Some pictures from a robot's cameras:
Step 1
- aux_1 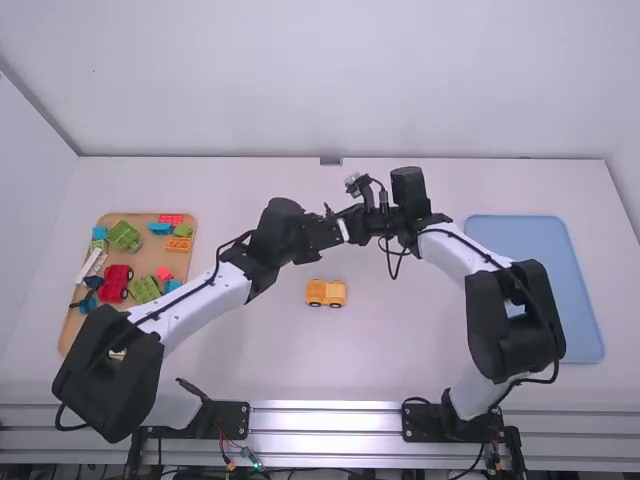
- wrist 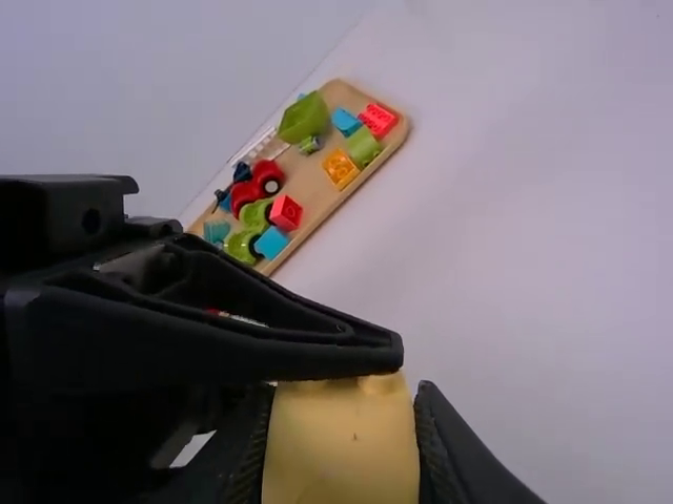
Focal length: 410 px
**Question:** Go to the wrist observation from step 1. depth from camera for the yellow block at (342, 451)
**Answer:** ~8.2 cm

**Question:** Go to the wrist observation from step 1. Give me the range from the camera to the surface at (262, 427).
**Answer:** ~8.2 cm

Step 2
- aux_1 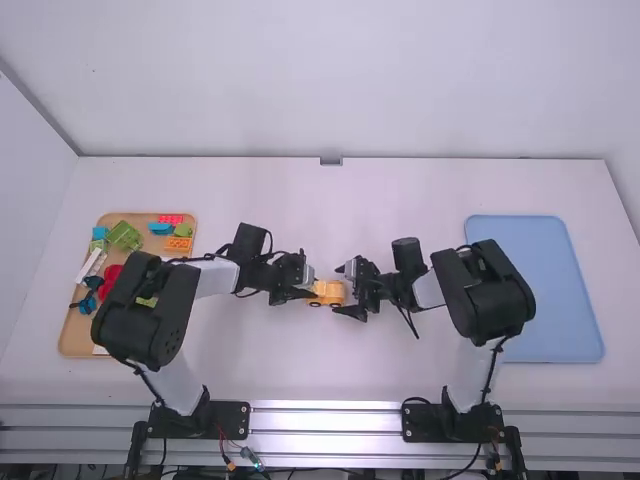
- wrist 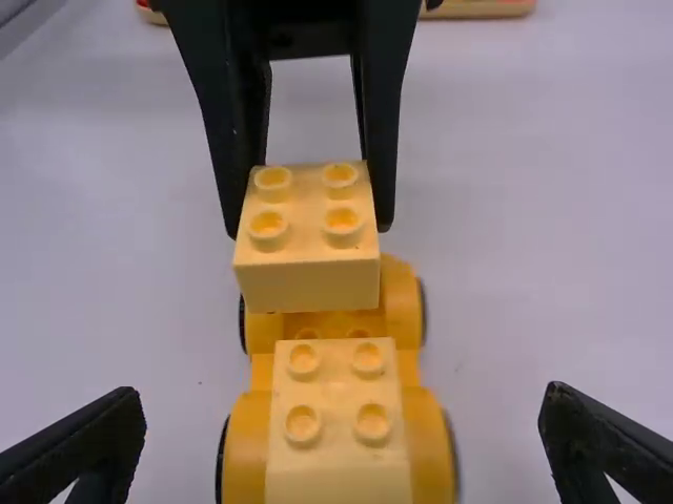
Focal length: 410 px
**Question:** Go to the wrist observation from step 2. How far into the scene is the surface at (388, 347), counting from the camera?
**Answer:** ~10.8 cm

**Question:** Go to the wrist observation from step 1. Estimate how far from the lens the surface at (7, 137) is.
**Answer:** ~64.8 cm

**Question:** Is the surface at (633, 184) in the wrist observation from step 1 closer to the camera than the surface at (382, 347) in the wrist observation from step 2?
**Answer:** no

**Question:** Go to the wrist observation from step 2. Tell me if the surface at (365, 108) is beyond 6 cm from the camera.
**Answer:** yes

